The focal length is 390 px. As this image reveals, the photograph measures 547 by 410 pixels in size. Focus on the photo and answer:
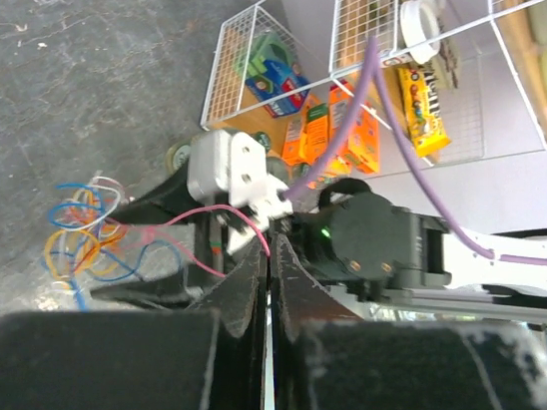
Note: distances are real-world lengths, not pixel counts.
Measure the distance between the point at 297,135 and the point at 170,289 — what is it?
489 millimetres

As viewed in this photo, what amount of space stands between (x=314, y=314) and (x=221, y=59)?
0.605 m

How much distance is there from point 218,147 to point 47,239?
0.302 meters

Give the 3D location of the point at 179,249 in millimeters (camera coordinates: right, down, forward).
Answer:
(-131, 62, 546)

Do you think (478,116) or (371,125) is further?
(371,125)

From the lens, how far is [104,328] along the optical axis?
35 millimetres

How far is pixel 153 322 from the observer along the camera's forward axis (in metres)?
0.041

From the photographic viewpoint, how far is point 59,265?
434 millimetres

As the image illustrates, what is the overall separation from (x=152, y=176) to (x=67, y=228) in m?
0.132

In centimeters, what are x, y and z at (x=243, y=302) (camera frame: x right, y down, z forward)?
(-0.7, 2.2, 8.7)

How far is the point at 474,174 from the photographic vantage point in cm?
70.6

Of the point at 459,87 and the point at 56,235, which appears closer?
the point at 56,235

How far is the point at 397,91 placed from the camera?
54.5 centimetres

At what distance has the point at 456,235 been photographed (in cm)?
34.8

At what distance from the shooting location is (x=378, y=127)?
0.767 metres

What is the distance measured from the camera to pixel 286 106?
26.21 inches

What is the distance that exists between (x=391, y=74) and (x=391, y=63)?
0.073 metres

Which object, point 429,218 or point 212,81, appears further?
point 212,81

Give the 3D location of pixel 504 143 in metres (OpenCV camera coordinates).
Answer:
(0.356, -0.096, 0.595)

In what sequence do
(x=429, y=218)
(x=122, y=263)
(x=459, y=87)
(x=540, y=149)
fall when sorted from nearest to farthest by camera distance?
1. (x=429, y=218)
2. (x=122, y=263)
3. (x=540, y=149)
4. (x=459, y=87)

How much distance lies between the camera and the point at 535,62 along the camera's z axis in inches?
18.07

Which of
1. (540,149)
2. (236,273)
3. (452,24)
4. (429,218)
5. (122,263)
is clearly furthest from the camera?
(452,24)

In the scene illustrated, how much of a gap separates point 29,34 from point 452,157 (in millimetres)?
612
